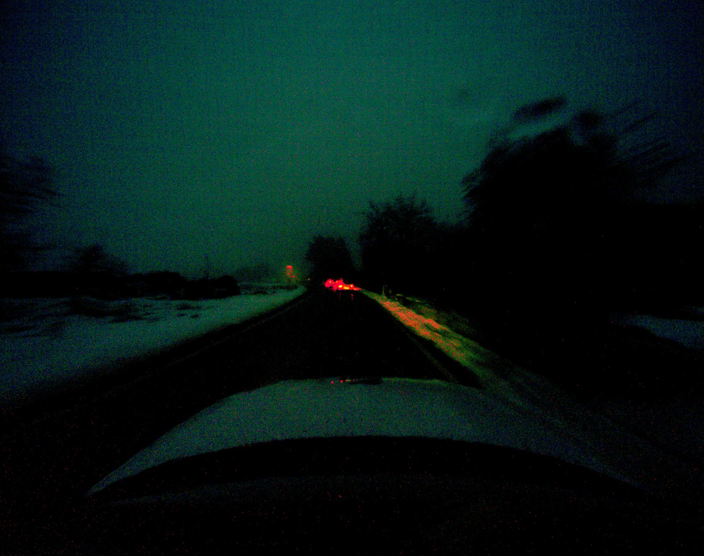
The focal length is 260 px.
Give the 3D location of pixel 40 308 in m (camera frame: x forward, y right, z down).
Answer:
(12.80, -15.37, 1.52)

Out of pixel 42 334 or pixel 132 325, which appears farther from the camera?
pixel 132 325

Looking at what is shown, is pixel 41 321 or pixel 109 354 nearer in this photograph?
pixel 109 354

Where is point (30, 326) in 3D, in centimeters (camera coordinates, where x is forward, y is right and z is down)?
(769, -954, 144)

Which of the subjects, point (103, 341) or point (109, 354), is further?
point (103, 341)

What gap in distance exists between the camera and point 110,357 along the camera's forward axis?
5126 millimetres

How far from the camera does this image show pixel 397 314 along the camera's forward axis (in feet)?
34.1

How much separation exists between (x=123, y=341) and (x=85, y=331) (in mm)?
2351

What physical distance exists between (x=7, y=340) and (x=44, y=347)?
1.77m

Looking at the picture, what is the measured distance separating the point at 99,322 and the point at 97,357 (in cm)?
551

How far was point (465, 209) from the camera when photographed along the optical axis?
5.89 m

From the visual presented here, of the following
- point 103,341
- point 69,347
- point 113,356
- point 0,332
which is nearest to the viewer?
point 113,356

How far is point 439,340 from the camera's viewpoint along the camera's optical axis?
592 centimetres

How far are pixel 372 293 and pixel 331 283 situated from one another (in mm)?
20312

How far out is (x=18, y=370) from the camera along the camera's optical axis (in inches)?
177

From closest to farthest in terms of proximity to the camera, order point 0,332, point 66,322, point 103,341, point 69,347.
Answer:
point 69,347, point 103,341, point 0,332, point 66,322

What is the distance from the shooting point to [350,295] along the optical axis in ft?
88.9

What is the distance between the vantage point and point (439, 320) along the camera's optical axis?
7.85 meters

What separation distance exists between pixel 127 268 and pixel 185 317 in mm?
3468

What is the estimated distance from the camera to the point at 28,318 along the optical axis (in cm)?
938

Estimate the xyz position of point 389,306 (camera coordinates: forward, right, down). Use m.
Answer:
(13.27, 1.62, 1.47)

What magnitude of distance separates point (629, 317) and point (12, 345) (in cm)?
1594

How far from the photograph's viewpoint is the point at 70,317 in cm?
964
